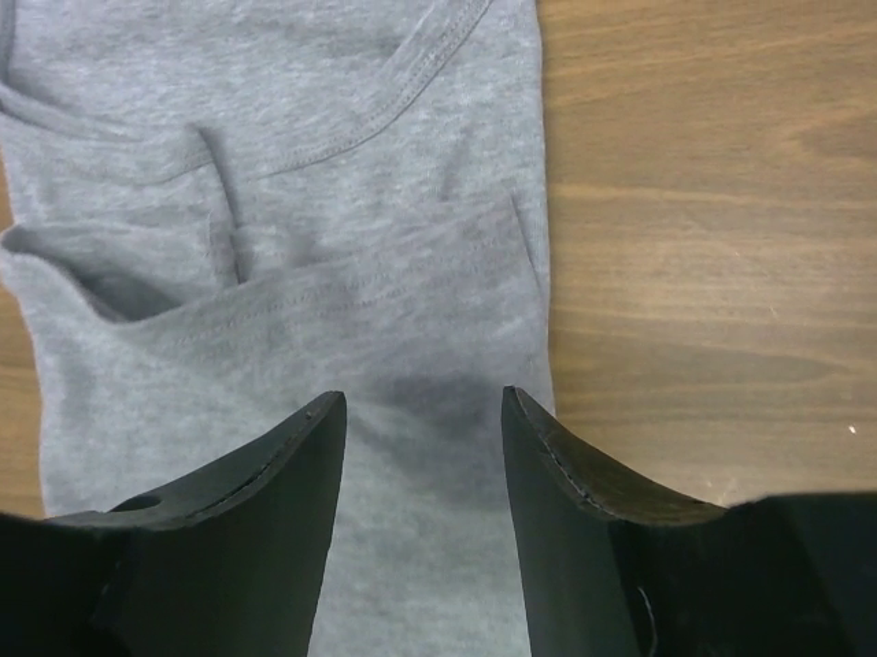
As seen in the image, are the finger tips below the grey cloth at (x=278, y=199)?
Yes.
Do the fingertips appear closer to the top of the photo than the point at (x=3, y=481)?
Yes.
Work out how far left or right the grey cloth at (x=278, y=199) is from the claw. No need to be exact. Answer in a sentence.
The horizontal offset in the image from the tool tip to the grey cloth at (x=278, y=199) is 54 millimetres left.
